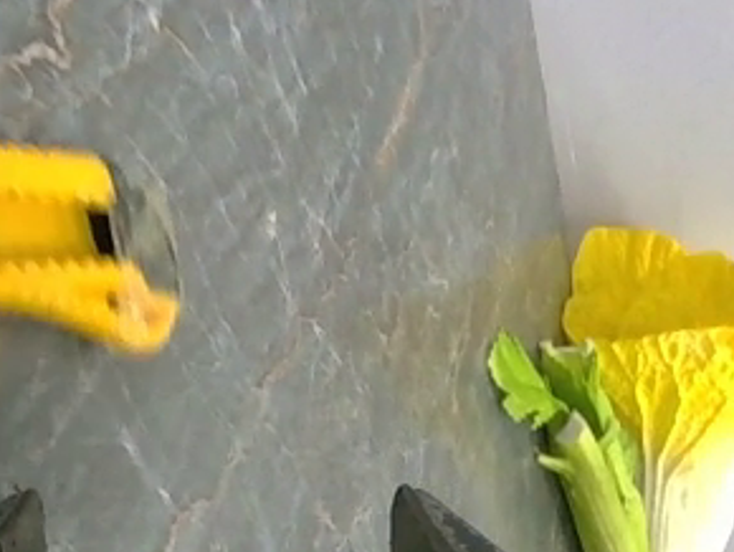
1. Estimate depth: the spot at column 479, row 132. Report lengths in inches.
The camera is 17.2 inches from the spot at column 479, row 132.
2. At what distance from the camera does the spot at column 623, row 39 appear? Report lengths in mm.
Somewhere near 598 millimeters.
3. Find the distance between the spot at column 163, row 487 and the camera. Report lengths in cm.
Roughly 18.2 centimeters from the viewpoint.
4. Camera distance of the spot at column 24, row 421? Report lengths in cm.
Approximately 14.9 centimeters.
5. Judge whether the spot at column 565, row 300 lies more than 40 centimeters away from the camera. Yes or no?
Yes
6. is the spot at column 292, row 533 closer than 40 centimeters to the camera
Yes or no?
Yes
